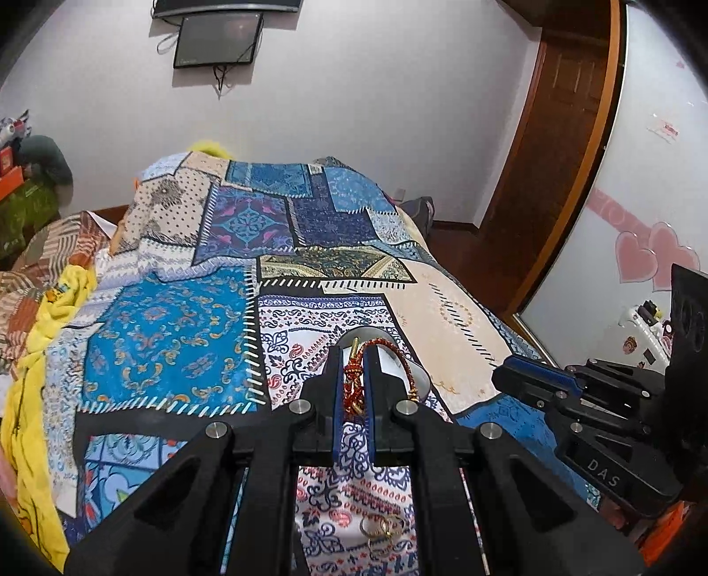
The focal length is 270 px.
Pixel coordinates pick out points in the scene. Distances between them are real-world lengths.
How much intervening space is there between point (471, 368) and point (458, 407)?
0.069 m

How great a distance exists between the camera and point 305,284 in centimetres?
35.2

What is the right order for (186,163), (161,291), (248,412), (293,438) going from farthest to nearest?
1. (186,163)
2. (161,291)
3. (248,412)
4. (293,438)

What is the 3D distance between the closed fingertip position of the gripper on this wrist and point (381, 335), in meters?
0.155

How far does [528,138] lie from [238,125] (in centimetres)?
194.3

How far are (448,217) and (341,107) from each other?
124.9 cm

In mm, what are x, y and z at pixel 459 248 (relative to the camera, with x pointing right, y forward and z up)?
(798, 1951, 277)

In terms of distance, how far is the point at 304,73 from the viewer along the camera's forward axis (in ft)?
3.471

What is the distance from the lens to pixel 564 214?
2.926ft

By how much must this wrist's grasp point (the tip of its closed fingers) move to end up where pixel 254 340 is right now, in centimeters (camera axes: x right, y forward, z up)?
(-10.4, 13.3, -2.2)

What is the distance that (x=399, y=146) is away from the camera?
153.4 centimetres

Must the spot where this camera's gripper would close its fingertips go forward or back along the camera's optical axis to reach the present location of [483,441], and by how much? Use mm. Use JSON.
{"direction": "back", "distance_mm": 70}

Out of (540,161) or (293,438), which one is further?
(540,161)

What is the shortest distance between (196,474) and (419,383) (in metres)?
0.212

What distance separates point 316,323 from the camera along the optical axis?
1.002ft

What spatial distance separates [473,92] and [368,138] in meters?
0.860

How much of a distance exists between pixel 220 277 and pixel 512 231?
202.5cm

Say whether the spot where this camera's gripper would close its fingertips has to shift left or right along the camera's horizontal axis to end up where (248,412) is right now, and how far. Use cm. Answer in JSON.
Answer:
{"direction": "left", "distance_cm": 9.3}

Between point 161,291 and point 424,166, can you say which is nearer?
point 161,291

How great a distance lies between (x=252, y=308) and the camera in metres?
0.297

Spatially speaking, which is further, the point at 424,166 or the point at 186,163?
the point at 424,166

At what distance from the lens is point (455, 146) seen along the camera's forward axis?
1646 millimetres

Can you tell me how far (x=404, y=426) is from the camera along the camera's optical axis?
72 mm

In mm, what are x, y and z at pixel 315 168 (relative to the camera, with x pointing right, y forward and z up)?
(-124, 791, 364)

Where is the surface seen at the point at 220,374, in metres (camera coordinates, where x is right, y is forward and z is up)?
(-0.130, 0.230, -0.086)

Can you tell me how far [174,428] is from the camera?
0.535 ft

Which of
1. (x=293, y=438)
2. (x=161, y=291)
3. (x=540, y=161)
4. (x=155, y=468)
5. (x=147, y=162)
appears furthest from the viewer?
(x=540, y=161)
